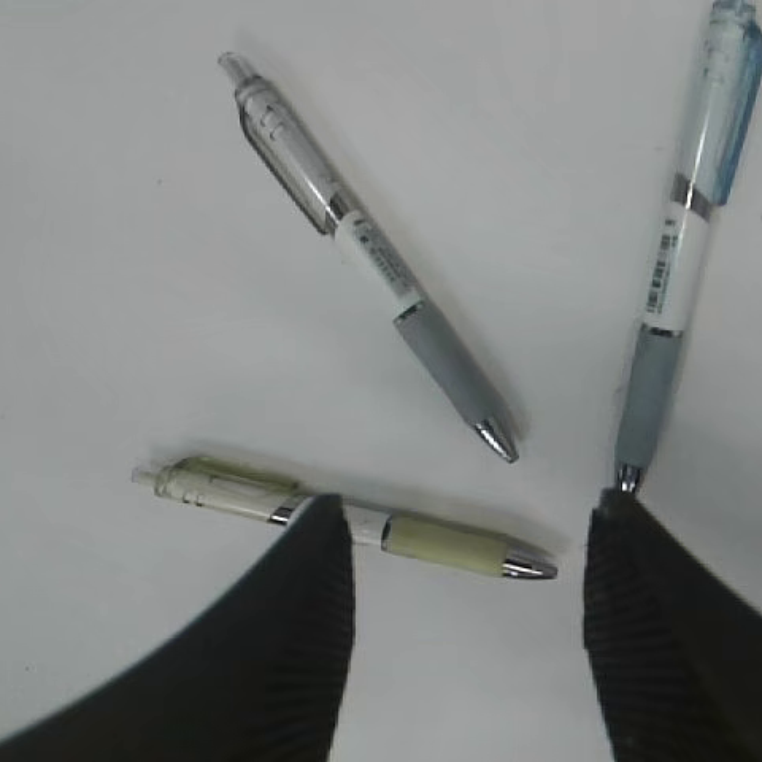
sideways move to the pale blue pen at x=731, y=67	Right 6.9 cm
Cam-frame fingertip up/down to face the pale blue pen at x=731, y=67	Up
depth to the pale blue pen at x=731, y=67	19.6 cm
